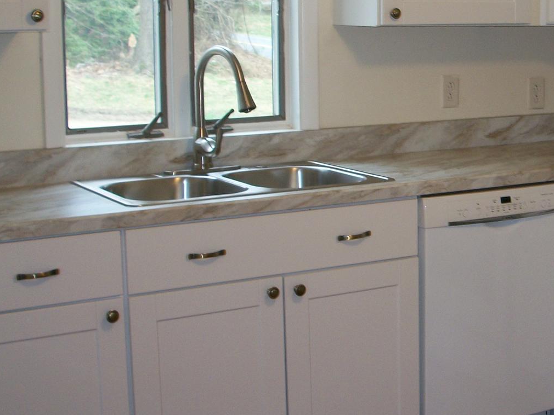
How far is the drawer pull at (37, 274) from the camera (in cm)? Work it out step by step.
Opposite edges: (15, 278), (60, 272)
True size ≈ 11.0 cm
Size in pixels = sqrt((60 - 15)^2 + (278 - 272)^2) = 45 px
Focal length ≈ 1140 px
Depth = focal length * true size / size in pixels = 1140 * 11.0 / 45 = 278.7 cm
